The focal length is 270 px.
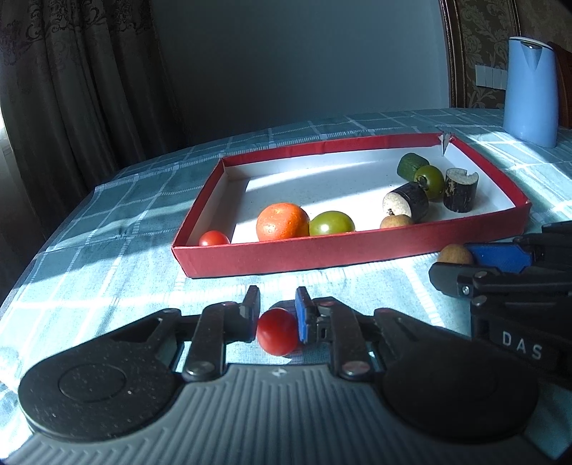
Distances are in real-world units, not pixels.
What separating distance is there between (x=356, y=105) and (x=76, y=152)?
1.062 m

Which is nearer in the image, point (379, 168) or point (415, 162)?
point (415, 162)

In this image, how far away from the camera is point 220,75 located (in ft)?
3.368

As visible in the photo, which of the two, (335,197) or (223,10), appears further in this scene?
(223,10)

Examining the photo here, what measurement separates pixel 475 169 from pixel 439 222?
0.167 m

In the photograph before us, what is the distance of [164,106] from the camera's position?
108.3cm

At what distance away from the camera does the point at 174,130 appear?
1.163m

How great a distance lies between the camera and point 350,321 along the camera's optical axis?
0.086m

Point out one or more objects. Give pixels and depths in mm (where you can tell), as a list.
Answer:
- small red tomato (213, 239)
- yellow-green tomato (331, 224): 189 mm
- red cherry tomato (278, 336): 127 mm
- teal checked cloth (107, 258): 258 mm
- red tray (350, 247): 179 mm
- blue kettle (531, 89)

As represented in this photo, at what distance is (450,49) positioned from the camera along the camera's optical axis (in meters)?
0.678

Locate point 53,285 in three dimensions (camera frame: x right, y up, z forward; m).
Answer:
(-0.273, -0.071, 0.231)

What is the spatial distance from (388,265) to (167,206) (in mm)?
282

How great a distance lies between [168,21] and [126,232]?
117.0cm

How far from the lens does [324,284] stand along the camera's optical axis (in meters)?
0.186

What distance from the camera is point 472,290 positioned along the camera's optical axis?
0.343ft

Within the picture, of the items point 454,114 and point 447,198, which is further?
point 454,114

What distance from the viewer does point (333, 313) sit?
9.5cm

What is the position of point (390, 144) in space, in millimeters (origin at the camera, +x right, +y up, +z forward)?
(147, 109, 318)
